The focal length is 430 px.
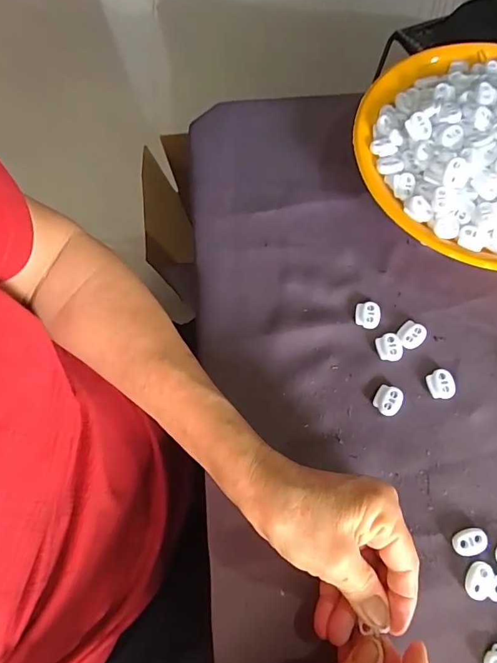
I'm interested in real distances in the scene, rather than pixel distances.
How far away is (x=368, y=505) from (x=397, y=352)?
0.131m

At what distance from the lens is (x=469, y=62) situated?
1.289 ft

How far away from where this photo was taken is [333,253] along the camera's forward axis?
1.164ft

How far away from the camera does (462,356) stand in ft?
1.008

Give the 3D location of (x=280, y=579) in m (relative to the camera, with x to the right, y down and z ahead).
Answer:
(0.022, 0.158, 0.259)

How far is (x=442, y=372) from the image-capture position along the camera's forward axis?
29.7 centimetres

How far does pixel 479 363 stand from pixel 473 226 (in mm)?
105

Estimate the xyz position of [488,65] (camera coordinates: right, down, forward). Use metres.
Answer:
(0.222, -0.241, 0.377)

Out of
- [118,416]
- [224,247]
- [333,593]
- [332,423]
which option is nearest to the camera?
[333,593]

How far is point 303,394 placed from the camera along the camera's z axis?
1.008 ft

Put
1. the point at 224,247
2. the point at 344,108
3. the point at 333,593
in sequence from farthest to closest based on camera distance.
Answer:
the point at 344,108
the point at 224,247
the point at 333,593

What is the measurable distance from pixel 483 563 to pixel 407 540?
0.076 meters

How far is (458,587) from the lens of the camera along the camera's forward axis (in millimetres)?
242

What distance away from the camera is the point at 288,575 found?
0.259m

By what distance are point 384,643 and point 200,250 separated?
0.992 feet

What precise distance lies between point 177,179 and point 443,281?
0.597 meters

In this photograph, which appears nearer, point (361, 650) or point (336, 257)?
point (361, 650)

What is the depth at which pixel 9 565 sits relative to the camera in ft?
0.801

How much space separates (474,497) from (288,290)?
20.5 centimetres

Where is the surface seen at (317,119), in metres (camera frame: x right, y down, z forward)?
(0.071, -0.199, 0.416)

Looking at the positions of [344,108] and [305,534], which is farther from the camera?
[344,108]

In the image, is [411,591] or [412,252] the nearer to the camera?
[411,591]

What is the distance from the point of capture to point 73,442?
0.957 feet
